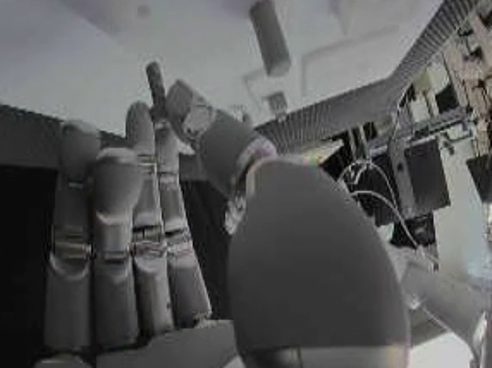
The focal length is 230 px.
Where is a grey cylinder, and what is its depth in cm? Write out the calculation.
Position in the image: (276, 57)
Edges: (259, 0), (280, 75)
Size in the image = sqrt((280 - 259)^2 + (75 - 0)^2) = 78 px
Actual size: about 4.3 cm
Distance = focal length * actual size / size in the image = 230 * 4.3 / 78 = 12.7 cm
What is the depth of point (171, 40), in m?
0.139
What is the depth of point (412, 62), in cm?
27.5
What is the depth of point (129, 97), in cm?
19.8
